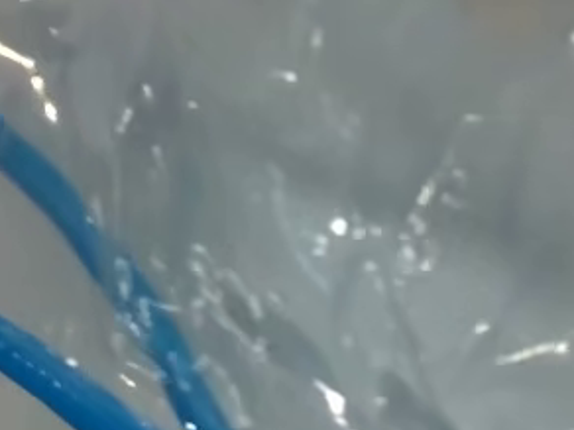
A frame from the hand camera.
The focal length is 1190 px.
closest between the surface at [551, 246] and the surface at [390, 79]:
the surface at [551, 246]
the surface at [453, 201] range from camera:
19.1cm
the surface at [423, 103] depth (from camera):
19.5cm
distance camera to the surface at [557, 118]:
17.1cm
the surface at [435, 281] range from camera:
19.5cm
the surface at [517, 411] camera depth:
18.0cm
